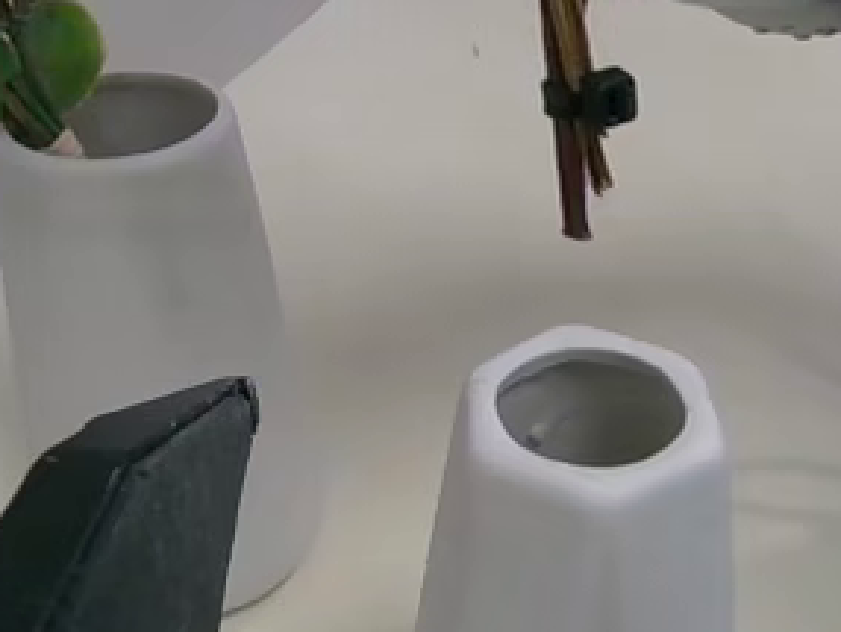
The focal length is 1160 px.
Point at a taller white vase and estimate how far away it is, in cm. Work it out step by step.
Location: (139, 316)
Endpoints: (15, 375), (283, 320)
Span in the image = sqrt((283 - 15)^2 + (375 - 320)^2) = 274 px
True span ≈ 6.6 cm
Depth = focal length * true span / span in the image = 1160 * 6.6 / 274 = 27.9 cm
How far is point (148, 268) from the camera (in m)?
0.260
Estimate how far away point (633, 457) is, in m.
0.194
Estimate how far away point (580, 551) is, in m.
0.172
